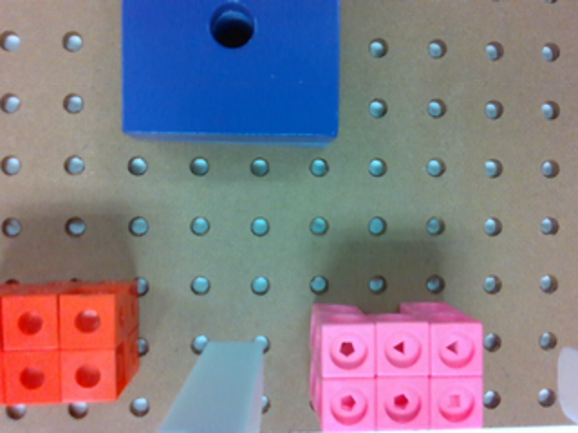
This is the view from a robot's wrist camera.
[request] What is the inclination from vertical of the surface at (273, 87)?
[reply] 89°
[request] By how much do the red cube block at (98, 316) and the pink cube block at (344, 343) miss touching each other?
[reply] 69 millimetres
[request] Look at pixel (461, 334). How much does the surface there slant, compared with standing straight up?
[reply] 73°
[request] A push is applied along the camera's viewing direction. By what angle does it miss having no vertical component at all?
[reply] 86°
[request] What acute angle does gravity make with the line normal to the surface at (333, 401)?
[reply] 7°
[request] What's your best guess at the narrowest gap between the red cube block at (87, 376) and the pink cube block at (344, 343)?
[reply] 69 millimetres
